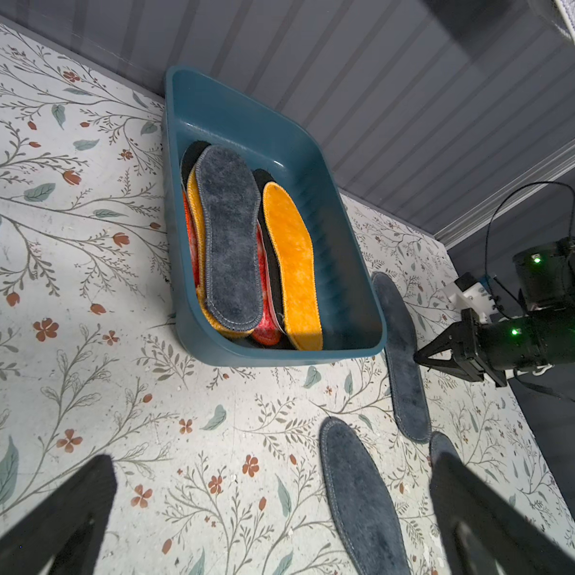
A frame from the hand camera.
Question: Teleop check — nudging the hand 63cm forward, would it still be short of the teal storage box at (209, 112)? Answer in JSON.
Answer: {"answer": false}

Question: What advance is still needed to bring the fingertips level with the fuzzy dark grey-blue foot-shaped insole at (410, 406) (cm)? Answer in JSON.
Answer: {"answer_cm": 26.4}

Question: I want to point straight at the teal storage box at (209, 112). In my camera view, up or down? Answer in JSON.
Answer: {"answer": "up"}

Question: Would you need to slide right to line up with the fuzzy dark grey-blue foot-shaped insole at (410, 406)? Answer in JSON.
Answer: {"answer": true}

Question: Should the hand be moved left or right to match up with the teal storage box at (209, 112)? Answer in JSON.
Answer: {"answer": "left"}

